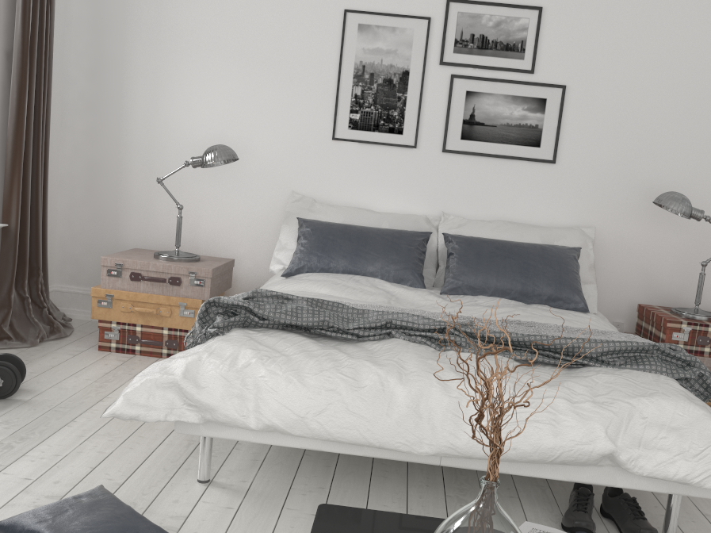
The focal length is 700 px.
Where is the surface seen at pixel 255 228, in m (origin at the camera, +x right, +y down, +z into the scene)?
(-0.66, -0.25, 4.66)

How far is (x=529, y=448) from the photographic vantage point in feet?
7.40

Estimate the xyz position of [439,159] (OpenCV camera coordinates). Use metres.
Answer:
(0.54, -0.68, 4.51)

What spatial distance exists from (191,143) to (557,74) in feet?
7.81

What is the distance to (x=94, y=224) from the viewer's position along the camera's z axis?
15.6 feet

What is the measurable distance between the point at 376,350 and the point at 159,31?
9.69ft

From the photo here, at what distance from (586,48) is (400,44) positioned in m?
1.16

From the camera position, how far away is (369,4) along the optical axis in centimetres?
443

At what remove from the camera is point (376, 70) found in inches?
176

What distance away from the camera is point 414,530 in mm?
1718

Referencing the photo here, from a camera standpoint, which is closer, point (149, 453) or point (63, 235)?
point (149, 453)

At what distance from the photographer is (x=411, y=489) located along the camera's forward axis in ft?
8.74

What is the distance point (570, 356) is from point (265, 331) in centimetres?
120

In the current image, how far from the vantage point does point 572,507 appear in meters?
2.47

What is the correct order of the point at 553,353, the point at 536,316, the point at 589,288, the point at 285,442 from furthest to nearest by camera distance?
the point at 589,288 → the point at 536,316 → the point at 553,353 → the point at 285,442

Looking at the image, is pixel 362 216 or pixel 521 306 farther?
pixel 362 216

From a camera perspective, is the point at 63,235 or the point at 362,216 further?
the point at 63,235

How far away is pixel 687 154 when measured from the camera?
4.38m

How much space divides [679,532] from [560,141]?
8.53ft

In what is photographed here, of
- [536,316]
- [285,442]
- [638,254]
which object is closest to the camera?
[285,442]

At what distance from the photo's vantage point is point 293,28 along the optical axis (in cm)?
448

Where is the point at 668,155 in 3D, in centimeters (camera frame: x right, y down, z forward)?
(197, -70, 440)

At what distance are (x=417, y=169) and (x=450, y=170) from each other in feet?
0.70
